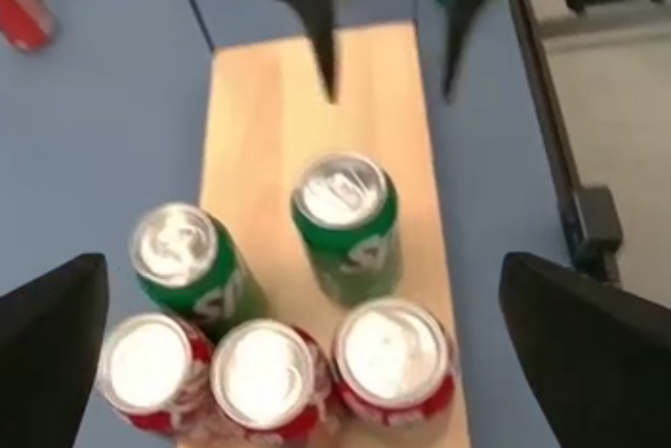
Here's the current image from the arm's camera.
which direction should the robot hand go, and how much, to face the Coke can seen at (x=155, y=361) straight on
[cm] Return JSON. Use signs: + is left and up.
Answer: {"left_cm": 6.1, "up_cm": -15.4}
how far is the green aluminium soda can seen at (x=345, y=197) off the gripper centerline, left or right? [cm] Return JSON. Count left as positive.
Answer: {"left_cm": -4.5}
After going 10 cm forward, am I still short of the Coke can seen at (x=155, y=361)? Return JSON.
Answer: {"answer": true}
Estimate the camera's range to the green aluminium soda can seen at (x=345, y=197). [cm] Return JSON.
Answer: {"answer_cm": 35.5}
